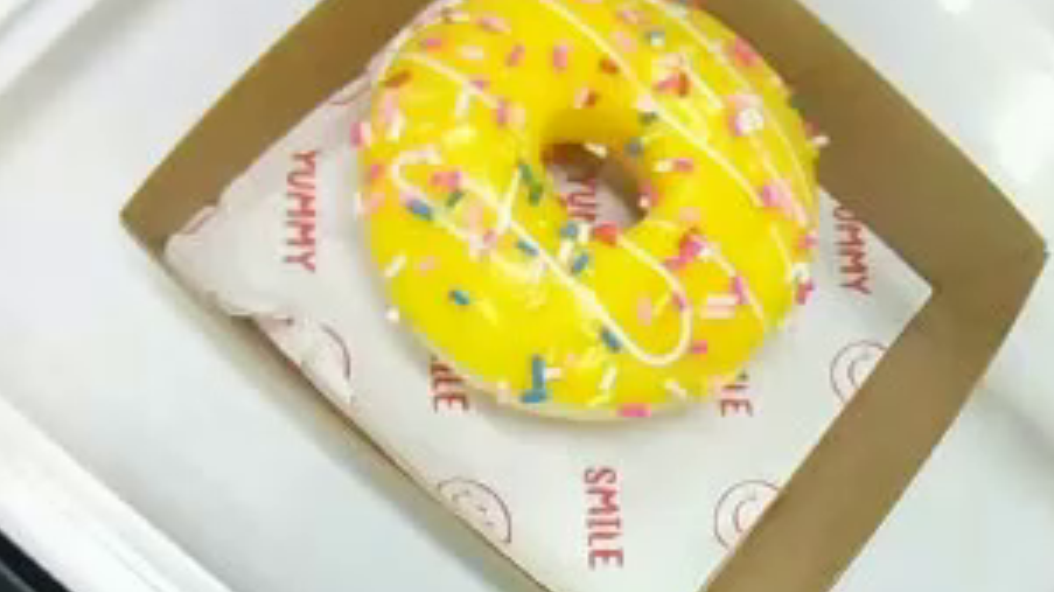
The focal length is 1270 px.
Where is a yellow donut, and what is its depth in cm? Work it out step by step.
Position in the image: (576, 320)
Opposite edges: (406, 40), (757, 341)
Size in pixels = √((757 − 406)² + (341 − 40)²) = 462 px
True size ≈ 8.9 cm
Distance from the camera = focal length × true size / size in pixels = 1270 × 8.9 / 462 = 24.5 cm
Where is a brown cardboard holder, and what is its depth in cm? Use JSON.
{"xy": [912, 183], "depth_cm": 26.6}
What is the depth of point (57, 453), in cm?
21.7
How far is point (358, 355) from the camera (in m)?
0.250
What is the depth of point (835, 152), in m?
0.271
